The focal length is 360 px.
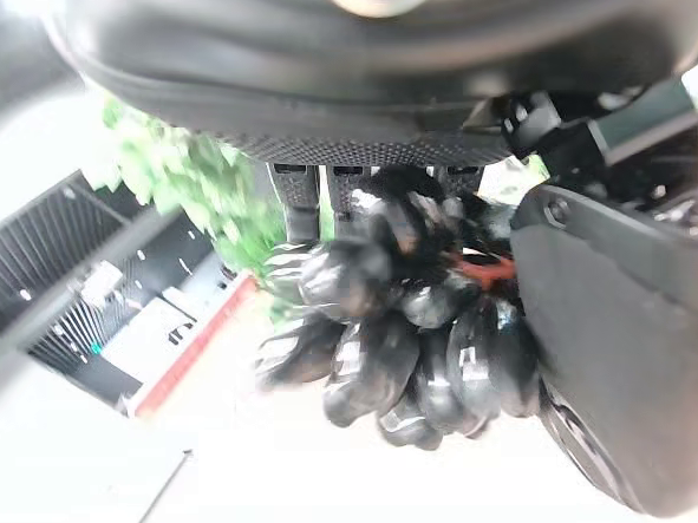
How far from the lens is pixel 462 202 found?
10.9 cm

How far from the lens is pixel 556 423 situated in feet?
0.262

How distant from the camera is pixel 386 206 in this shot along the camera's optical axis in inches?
3.53

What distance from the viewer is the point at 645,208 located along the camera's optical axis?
2.15 inches

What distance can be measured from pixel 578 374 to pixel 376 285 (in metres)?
0.045

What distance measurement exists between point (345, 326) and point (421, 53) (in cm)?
6.3

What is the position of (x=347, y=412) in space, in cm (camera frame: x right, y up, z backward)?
(0.0, -3.7, -8.7)

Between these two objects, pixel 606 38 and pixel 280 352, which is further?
pixel 280 352

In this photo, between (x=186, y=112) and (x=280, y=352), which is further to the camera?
(x=280, y=352)

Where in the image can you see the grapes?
(396,329)

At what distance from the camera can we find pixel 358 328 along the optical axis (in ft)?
0.288

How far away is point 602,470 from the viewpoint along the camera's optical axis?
73 mm

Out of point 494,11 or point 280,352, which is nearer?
point 494,11

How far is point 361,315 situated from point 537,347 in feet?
0.131

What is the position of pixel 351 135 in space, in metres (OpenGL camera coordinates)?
(0.001, 0.023, -0.065)

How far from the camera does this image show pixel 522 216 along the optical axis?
0.068 metres

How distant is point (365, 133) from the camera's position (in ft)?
0.212

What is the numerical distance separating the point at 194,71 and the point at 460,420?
0.089 metres
